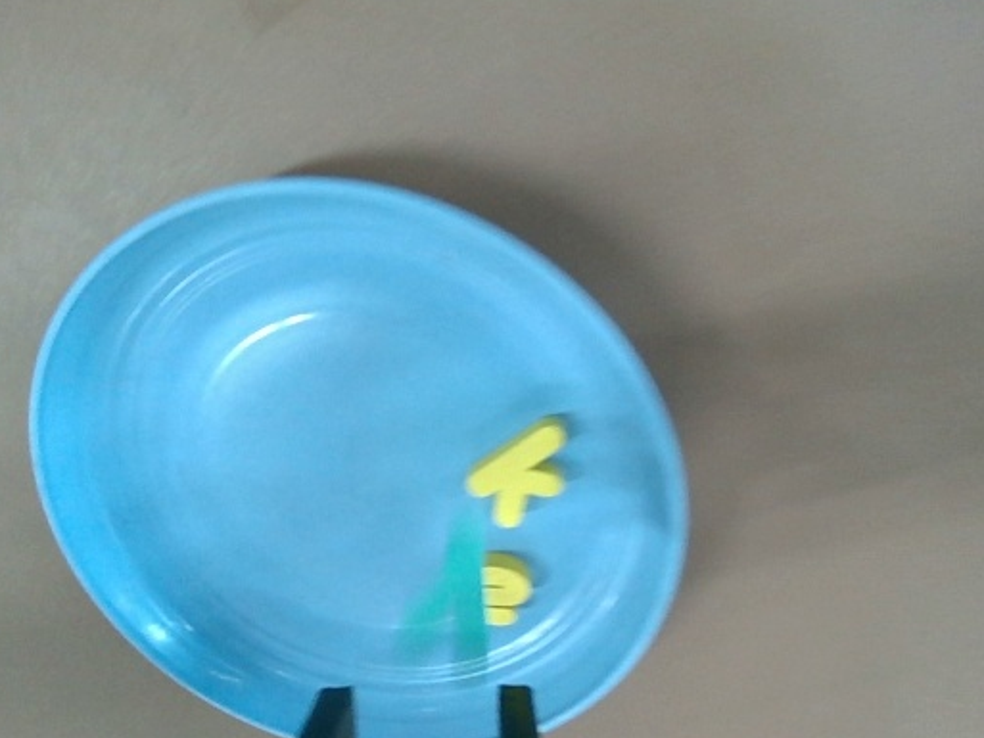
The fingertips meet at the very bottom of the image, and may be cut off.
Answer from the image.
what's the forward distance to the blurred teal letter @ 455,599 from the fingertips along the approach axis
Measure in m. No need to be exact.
0.09 meters
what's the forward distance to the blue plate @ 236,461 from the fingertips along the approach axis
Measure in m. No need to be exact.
0.08 meters
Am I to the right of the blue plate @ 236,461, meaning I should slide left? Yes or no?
yes
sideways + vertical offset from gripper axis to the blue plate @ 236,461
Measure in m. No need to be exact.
0.07 meters left, then 0.05 meters up
